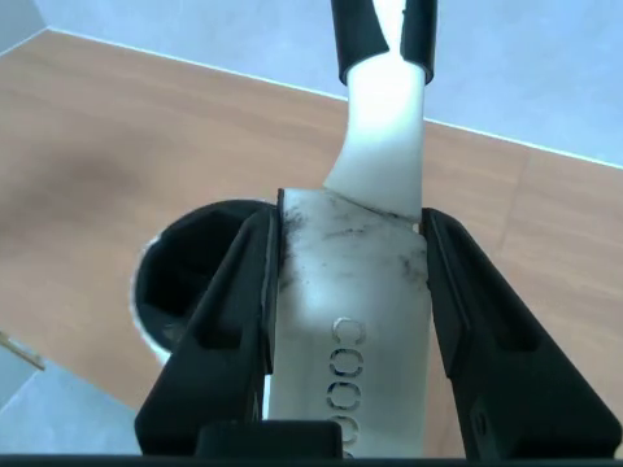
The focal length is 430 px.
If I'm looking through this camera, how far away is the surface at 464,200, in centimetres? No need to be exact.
63 cm
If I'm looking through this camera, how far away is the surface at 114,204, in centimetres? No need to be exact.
69 cm
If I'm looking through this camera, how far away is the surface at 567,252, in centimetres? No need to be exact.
57 cm
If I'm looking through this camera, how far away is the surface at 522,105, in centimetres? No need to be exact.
62 cm
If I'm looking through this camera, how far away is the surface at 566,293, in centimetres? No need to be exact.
53 cm
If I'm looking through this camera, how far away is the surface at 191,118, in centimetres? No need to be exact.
82 cm
